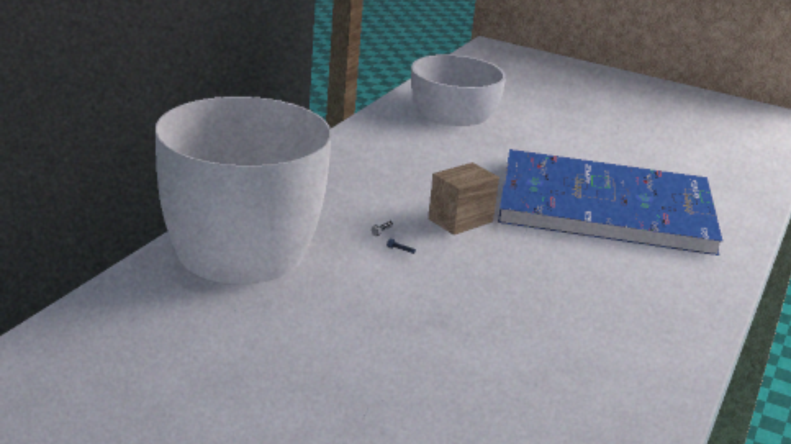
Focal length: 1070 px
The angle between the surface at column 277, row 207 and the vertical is 4°.
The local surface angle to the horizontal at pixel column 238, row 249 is 78°.
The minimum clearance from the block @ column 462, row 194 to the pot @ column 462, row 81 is 7.7 inches.
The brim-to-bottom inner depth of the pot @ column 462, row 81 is 2.0 inches.
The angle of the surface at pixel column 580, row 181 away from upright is 90°.
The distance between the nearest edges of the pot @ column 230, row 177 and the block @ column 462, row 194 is 4.8 inches.
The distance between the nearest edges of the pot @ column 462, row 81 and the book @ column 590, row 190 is 3.6 inches.
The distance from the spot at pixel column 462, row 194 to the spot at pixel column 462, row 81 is 14.3 inches.
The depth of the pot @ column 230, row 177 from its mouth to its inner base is 4.4 inches.
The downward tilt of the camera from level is 28°.
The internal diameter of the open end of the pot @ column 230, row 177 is 5.7 inches.
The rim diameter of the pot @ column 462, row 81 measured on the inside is 4.2 inches.
